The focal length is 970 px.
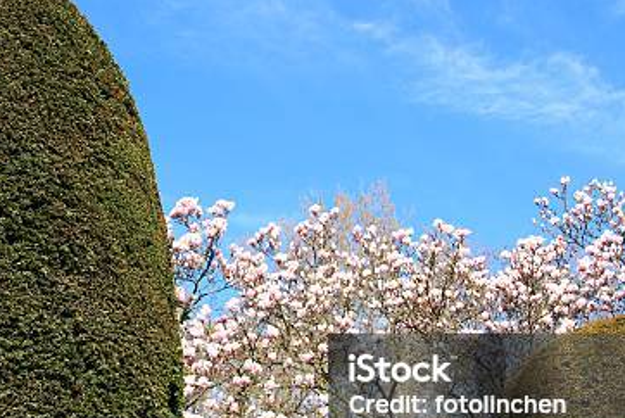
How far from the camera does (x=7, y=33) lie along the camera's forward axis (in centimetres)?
457

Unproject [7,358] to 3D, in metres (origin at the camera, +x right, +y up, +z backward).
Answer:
(-1.31, -0.64, -4.09)

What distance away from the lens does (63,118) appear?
14.9 ft

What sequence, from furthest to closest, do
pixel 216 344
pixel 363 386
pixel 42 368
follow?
pixel 363 386 > pixel 216 344 > pixel 42 368

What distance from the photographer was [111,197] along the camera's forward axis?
454 centimetres

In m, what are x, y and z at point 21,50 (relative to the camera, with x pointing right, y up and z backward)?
(-1.38, 0.75, -4.58)

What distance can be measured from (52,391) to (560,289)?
742 cm

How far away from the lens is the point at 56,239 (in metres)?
4.31

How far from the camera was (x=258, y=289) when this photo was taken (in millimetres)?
10229

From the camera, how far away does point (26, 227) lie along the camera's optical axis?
430 centimetres

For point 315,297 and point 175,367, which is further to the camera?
point 315,297

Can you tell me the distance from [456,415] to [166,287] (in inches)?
242

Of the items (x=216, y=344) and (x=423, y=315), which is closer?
(x=216, y=344)

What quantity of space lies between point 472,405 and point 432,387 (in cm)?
70

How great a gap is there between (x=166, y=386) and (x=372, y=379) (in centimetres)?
601

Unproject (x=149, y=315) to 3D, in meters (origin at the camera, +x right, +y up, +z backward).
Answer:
(-0.76, -0.50, -4.51)

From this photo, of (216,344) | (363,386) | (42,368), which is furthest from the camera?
(363,386)

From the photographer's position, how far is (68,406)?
4157 millimetres

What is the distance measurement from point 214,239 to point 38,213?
458cm

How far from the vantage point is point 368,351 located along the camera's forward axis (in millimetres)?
10559

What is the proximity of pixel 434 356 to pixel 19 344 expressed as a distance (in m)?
6.74

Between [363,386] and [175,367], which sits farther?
[363,386]

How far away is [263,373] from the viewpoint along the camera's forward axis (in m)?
10.1
